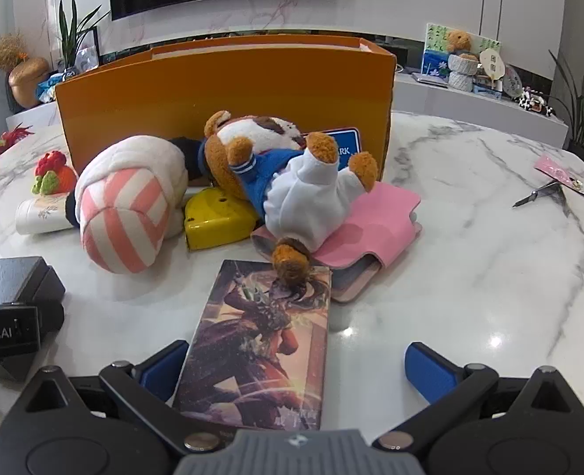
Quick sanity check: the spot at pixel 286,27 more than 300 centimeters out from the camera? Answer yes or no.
No
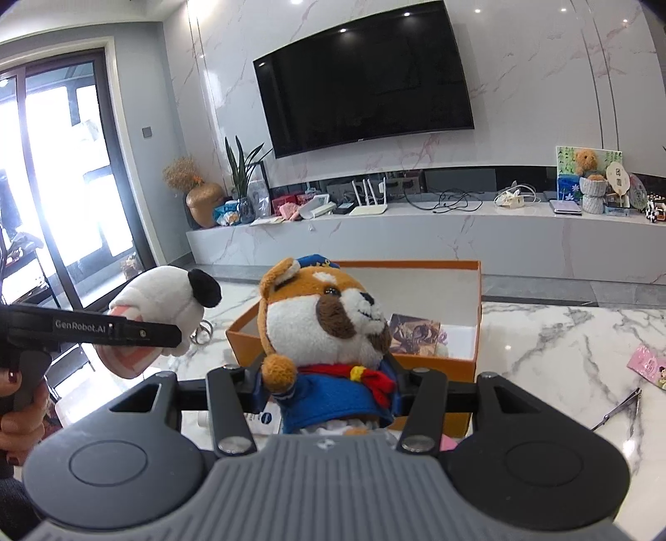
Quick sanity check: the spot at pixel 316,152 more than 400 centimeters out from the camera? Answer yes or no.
No
